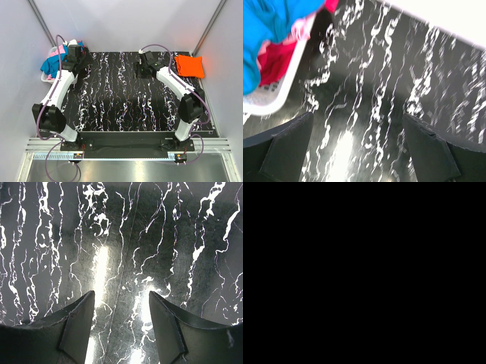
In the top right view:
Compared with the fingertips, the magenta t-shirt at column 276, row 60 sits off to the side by 17 cm to the left.
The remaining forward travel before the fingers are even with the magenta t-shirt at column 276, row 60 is 17 cm.
